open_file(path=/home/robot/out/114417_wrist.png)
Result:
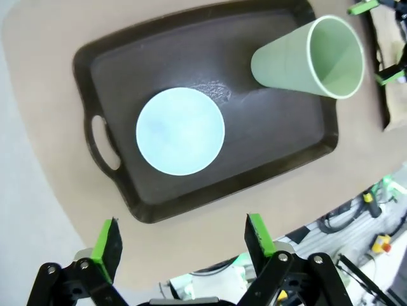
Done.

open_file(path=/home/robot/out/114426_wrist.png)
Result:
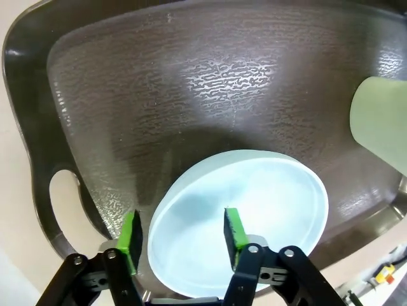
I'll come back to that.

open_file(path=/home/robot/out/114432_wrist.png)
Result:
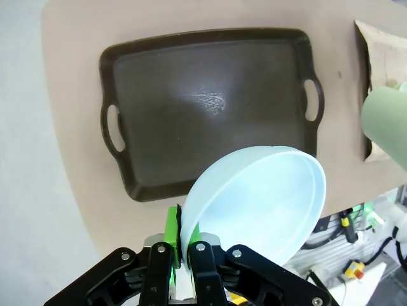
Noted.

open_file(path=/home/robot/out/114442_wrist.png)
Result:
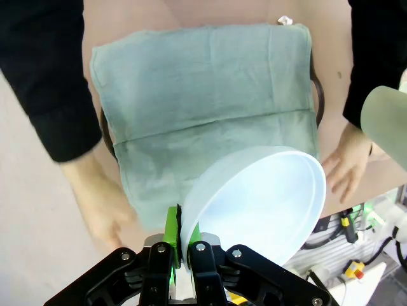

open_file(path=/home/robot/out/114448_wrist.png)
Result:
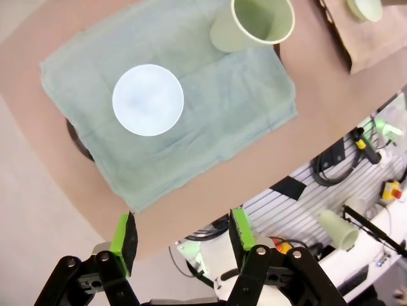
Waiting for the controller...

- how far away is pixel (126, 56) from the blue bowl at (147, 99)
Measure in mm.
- In the real scene, the blue bowl at (147, 99) and pixel (126, 56) are separated by 103 mm, point to point.
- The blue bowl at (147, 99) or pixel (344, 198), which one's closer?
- In the comparison between pixel (344, 198) and the blue bowl at (147, 99), the closer to the camera is the blue bowl at (147, 99).
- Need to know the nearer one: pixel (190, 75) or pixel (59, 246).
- Looking at pixel (190, 75) and pixel (59, 246), the camera sits closer to pixel (190, 75).
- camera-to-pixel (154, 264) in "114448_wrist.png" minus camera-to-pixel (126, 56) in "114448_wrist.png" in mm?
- The distance from the camera to pixel (154, 264) in "114448_wrist.png" minus the distance to pixel (126, 56) in "114448_wrist.png" comes out to 1212 mm.
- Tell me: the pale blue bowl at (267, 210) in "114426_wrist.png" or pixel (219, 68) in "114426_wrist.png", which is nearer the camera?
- Of the pale blue bowl at (267, 210) in "114426_wrist.png" and pixel (219, 68) in "114426_wrist.png", nearest the camera position is pixel (219, 68) in "114426_wrist.png".
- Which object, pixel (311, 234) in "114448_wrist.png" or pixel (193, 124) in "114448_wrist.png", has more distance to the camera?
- Of the two, pixel (311, 234) in "114448_wrist.png" and pixel (193, 124) in "114448_wrist.png", the farther is pixel (311, 234) in "114448_wrist.png".
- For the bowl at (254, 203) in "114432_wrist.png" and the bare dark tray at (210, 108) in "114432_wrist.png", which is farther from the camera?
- Seen from the camera, of the bowl at (254, 203) in "114432_wrist.png" and the bare dark tray at (210, 108) in "114432_wrist.png" the further one is the bare dark tray.
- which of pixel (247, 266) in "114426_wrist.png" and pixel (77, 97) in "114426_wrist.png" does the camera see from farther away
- Of pixel (247, 266) in "114426_wrist.png" and pixel (77, 97) in "114426_wrist.png", the one with the larger depth is pixel (77, 97) in "114426_wrist.png".
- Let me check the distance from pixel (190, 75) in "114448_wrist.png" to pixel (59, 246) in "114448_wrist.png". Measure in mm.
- The actual distance between pixel (190, 75) in "114448_wrist.png" and pixel (59, 246) in "114448_wrist.png" is close to 1630 mm.
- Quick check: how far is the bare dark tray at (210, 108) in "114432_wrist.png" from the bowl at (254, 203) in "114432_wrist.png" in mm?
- The 3D distance between the bare dark tray at (210, 108) in "114432_wrist.png" and the bowl at (254, 203) in "114432_wrist.png" comes to 275 mm.
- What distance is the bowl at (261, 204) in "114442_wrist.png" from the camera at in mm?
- In camera coordinates, the bowl at (261, 204) in "114442_wrist.png" has a depth of 169 mm.
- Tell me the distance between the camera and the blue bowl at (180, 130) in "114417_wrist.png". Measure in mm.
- The camera is separated from the blue bowl at (180, 130) in "114417_wrist.png" by 295 mm.
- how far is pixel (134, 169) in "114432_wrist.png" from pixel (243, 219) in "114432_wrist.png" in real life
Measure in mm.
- Between pixel (243, 219) in "114432_wrist.png" and pixel (134, 169) in "114432_wrist.png", the distance is 302 mm.
